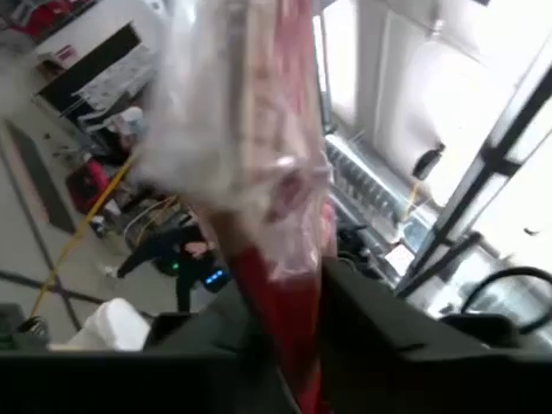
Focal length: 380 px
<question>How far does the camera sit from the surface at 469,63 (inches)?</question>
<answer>Close to 102.1 inches.</answer>
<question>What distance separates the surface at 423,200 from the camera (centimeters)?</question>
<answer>407.1 centimeters from the camera.</answer>
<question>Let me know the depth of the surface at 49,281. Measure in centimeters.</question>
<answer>Close to 223.9 centimeters.</answer>
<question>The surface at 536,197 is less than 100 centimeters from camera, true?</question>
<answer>No</answer>
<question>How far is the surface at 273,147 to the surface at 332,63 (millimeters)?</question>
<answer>Approximately 3895 millimeters.</answer>
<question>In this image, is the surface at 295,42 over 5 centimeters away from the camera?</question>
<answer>Yes</answer>
